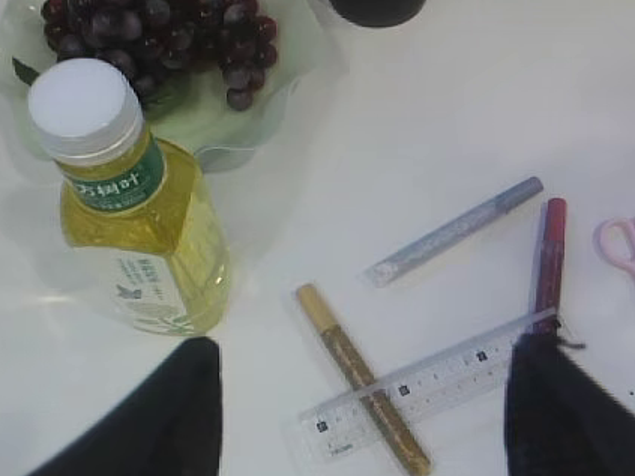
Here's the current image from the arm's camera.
Range to the point at [592, 0] in millimetres? 558 millimetres
Range to the point at [45, 41] in millimetres? 500 millimetres
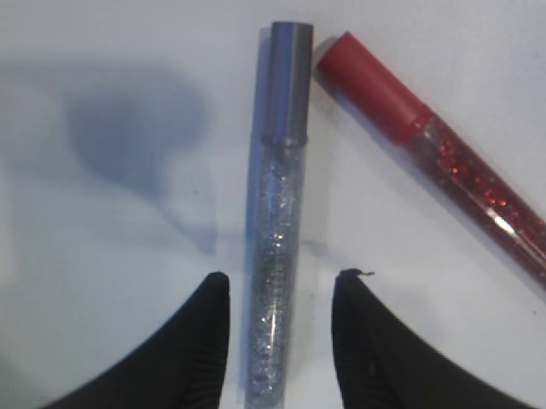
Range to the silver glue pen at [277, 230] in millimetres? 128 millimetres
Range to the point at [232, 79] in millimetres? 124 millimetres
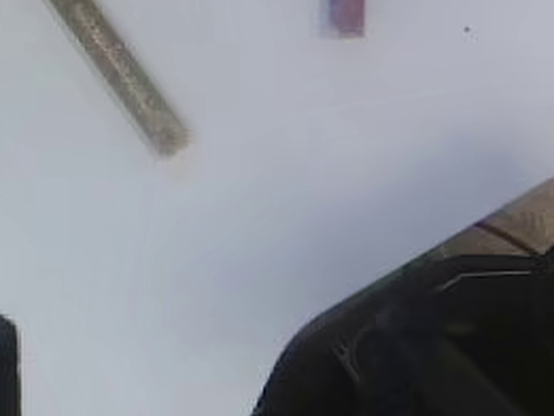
Range to the point at [62, 206] in millimetres? 392 millimetres
Range to the point at [262, 217] in millimetres? 404 millimetres
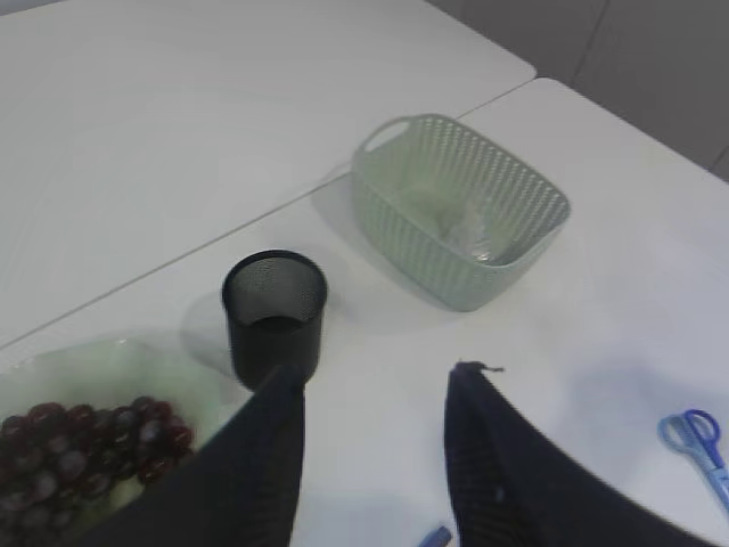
Range to the plastic sheet at [473, 234] in millimetres? 618 millimetres
Range to the black pen holder at [275, 312] in millimetres? 528 millimetres
